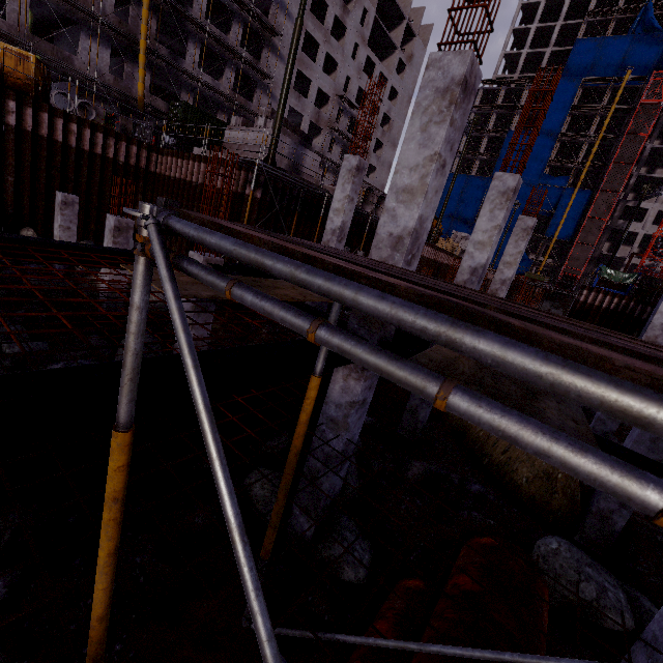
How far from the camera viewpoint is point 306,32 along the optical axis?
40125 millimetres

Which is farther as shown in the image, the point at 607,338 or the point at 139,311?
the point at 139,311

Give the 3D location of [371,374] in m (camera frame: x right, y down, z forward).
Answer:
(0.69, 0.74, 5.74)

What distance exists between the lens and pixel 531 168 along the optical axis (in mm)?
56625

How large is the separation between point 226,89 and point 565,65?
64758mm

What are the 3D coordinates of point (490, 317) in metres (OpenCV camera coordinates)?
(0.33, -0.03, 0.69)

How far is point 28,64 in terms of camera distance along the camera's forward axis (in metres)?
13.6

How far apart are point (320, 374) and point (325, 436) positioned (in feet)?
12.1

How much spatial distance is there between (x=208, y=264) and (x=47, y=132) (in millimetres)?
12667

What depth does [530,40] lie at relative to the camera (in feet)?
199

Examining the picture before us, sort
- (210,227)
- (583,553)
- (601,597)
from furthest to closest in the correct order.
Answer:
(583,553) → (601,597) → (210,227)

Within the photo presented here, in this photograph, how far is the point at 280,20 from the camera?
35.8 metres

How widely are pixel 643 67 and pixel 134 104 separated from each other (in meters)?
71.7

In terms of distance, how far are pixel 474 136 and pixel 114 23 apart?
5985 cm

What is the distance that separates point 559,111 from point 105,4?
205 feet

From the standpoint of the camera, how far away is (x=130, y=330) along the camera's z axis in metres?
1.43

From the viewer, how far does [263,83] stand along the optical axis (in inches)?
1459

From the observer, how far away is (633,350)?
0.72m

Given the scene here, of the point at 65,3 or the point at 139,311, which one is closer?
the point at 139,311

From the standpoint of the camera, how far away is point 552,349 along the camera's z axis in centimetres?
63

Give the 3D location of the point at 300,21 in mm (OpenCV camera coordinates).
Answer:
(-1211, -12299, 13141)

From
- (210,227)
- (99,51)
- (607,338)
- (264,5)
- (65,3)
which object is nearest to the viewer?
(607,338)

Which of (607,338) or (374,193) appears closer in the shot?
(607,338)
